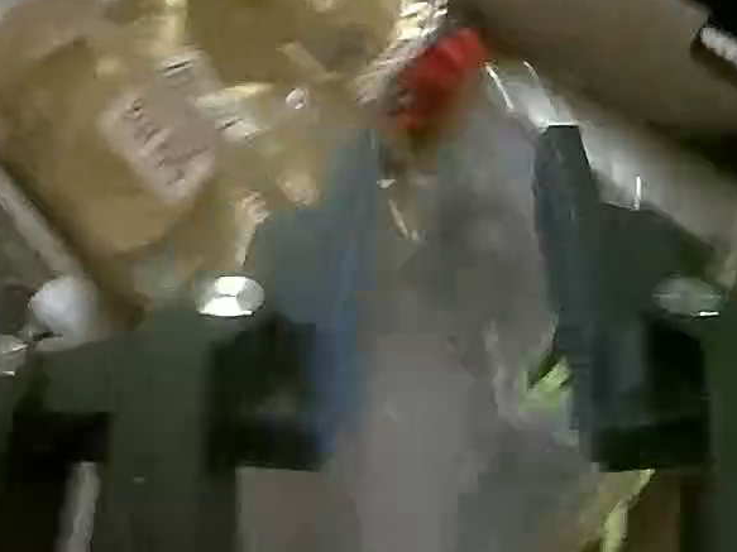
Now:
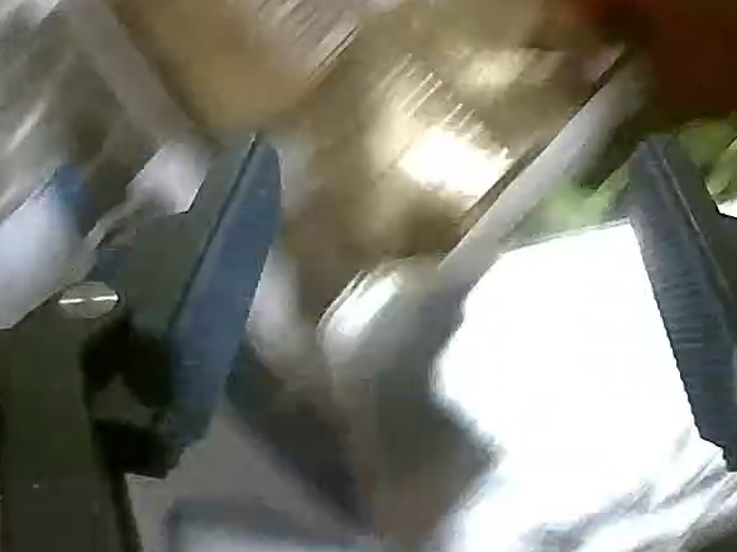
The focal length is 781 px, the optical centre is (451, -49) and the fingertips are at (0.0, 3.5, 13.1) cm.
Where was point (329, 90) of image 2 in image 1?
[195, 216]
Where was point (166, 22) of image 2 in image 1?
[46, 158]
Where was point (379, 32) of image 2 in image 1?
[237, 161]
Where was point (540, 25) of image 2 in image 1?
[385, 144]
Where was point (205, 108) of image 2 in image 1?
[84, 240]
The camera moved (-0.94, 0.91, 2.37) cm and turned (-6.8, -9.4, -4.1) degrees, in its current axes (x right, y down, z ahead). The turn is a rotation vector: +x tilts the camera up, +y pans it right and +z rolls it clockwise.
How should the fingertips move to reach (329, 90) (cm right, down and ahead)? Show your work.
In image 1: (195, 216)
Lens distortion: too large to triangulate
Estimated depth ≈ 16.8 cm
Right of the camera = (x - centre x) × depth / focal length = (329 - 451) × 16.8 / 781 = -2.6 cm
Down from the camera = (y - centre y) × depth / focal length = (90 - (-49)) × 16.8 / 781 = 3.0 cm
From the fingertips = (right, down, depth) - fingertips = (-2.6, 3.0, 16.8) - (0.0, 3.5, 13.1) = (-2.6, -0.5, 3.7) cm
Between the fingers? no
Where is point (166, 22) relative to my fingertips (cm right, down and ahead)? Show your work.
In image 1: (46, 158)
Lens distortion: too large to triangulate
Estimated depth ≈ 18.7 cm
Right of the camera ≈ -7.2 cm
Down from the camera ≈ 1.8 cm
From the fingertips = (right, down, depth) - fingertips = (-7.2, 1.8, 18.7) - (0.0, 3.5, 13.1) = (-7.2, -1.7, 5.6) cm
Between the fingers? no
